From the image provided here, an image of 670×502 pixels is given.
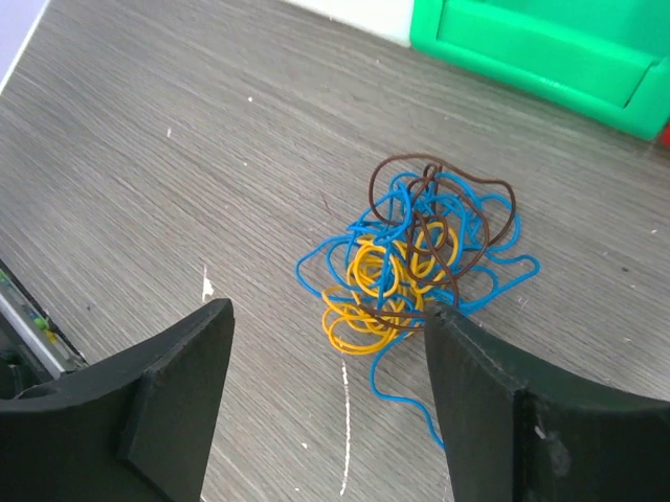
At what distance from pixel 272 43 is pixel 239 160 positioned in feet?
0.273

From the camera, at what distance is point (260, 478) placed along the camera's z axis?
0.250 metres

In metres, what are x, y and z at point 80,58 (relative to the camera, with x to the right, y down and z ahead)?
(-0.218, -0.165, 0.386)

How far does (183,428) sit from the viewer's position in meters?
0.101

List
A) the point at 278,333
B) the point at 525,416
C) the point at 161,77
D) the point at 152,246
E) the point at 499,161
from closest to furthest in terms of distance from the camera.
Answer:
the point at 525,416 < the point at 499,161 < the point at 278,333 < the point at 152,246 < the point at 161,77

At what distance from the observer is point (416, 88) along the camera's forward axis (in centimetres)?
25.6

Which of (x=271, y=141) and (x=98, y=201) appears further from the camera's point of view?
(x=98, y=201)

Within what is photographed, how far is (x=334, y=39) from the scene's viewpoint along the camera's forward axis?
0.285m

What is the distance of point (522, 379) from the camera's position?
0.267ft

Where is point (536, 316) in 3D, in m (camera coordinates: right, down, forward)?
(0.094, 0.031, 0.210)

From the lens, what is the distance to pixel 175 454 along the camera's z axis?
9.6 cm

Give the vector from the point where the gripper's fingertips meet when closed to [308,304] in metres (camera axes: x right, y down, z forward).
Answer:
(-0.012, 0.011, 0.109)

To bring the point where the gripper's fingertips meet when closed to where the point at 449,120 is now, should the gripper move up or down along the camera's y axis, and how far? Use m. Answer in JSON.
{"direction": "up", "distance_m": 0.090}

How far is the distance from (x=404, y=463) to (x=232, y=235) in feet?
0.543

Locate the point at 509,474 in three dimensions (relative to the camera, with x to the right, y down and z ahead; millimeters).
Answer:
(30, 39, 78)

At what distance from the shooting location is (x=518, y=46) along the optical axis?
19.7 centimetres

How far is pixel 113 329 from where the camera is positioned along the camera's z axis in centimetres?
31.4

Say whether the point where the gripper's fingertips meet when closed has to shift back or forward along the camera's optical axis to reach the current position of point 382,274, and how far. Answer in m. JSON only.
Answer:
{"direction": "forward", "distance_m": 0.065}

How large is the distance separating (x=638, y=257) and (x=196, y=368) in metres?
0.192

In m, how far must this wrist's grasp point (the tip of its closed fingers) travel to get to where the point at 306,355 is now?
0.112

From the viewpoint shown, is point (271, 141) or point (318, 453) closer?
point (318, 453)

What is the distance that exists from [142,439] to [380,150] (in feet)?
0.686

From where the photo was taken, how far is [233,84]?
311 millimetres

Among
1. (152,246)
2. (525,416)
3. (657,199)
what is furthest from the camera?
(152,246)

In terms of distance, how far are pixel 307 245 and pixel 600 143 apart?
0.519 feet

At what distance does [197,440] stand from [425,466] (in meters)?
0.144
